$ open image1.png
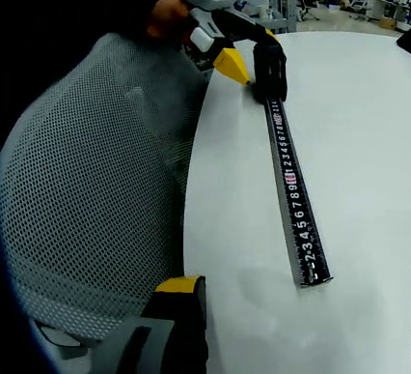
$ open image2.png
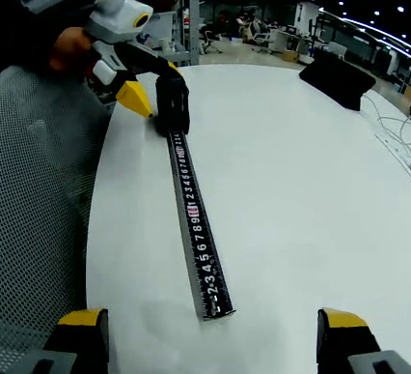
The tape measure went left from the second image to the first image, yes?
no
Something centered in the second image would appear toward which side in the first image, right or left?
right
